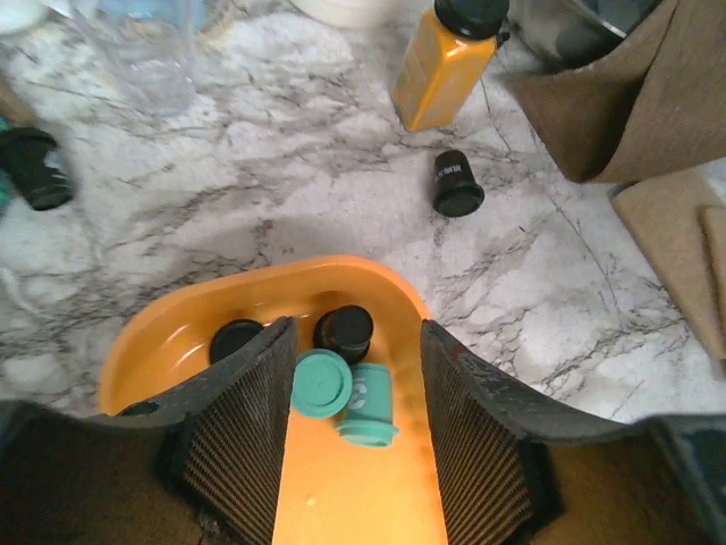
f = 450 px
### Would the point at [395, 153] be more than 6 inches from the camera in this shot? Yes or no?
Yes

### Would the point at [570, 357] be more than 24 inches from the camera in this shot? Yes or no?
No

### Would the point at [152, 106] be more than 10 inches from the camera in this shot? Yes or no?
Yes

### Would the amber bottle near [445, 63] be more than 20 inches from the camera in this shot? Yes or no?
No

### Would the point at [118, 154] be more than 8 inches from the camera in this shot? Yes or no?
Yes

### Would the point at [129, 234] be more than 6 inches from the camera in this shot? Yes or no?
Yes

